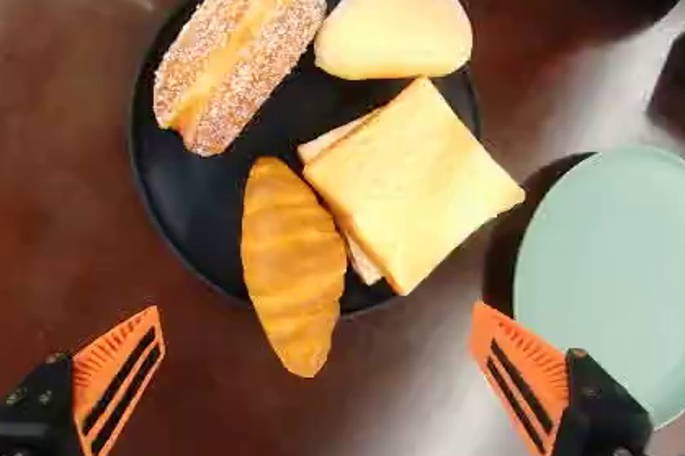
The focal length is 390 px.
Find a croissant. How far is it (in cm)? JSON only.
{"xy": [295, 262], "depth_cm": 23.1}
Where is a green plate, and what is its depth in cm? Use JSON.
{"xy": [630, 260], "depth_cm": 34.7}
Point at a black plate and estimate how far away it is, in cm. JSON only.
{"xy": [190, 192], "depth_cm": 26.4}
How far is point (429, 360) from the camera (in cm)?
31.3
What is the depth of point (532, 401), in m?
0.129
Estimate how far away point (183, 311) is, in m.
0.270
